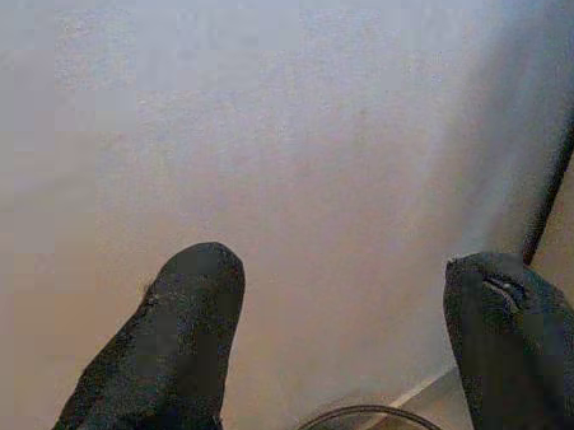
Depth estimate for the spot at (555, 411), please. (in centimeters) around 6.0 cm
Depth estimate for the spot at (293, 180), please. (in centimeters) around 32.2 cm
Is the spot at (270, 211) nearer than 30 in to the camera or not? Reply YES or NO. YES
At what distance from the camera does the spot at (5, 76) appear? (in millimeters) around 187 mm
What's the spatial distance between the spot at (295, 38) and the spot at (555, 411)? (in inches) around 8.8 in
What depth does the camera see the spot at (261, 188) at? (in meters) around 0.308 m
